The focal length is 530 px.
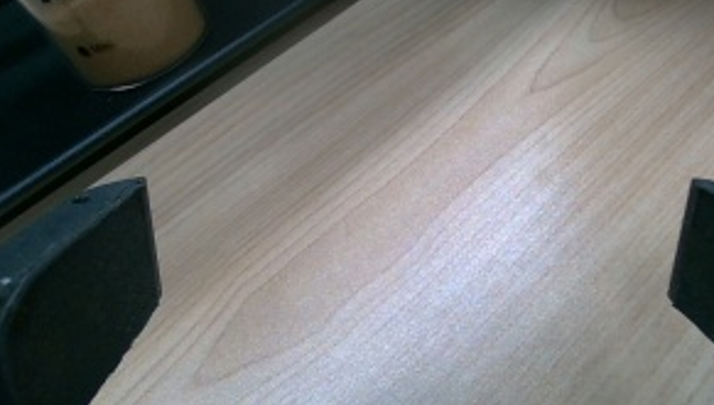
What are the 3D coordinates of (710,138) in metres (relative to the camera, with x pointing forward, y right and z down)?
(0.132, 0.089, -0.016)

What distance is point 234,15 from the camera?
0.198 m

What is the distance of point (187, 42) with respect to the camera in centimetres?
18.4

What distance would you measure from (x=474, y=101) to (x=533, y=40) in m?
0.035

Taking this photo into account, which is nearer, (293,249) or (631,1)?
(293,249)

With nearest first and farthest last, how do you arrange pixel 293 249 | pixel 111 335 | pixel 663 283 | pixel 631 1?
1. pixel 111 335
2. pixel 663 283
3. pixel 293 249
4. pixel 631 1

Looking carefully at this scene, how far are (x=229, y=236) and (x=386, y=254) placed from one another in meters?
0.046

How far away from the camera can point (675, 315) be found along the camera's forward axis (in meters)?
0.107

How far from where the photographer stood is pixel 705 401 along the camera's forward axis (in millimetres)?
97

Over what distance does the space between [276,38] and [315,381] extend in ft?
0.461

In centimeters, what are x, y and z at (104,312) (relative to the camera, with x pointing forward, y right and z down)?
(7.3, -3.4, 1.5)

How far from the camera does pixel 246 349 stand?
12.5cm

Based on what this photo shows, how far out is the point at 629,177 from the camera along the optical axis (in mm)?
130

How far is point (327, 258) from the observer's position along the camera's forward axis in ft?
0.446

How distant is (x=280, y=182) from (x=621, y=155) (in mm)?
93

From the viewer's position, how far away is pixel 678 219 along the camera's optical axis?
12.0 cm

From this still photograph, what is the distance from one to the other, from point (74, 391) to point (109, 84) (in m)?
0.140

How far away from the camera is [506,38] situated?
0.582 feet

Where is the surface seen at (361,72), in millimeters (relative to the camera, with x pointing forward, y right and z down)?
(184, 2, -46)

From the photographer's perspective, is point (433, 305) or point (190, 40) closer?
point (433, 305)

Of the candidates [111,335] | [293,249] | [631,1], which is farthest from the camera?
[631,1]

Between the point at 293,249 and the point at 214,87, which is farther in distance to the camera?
the point at 214,87

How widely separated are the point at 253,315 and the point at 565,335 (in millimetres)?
70
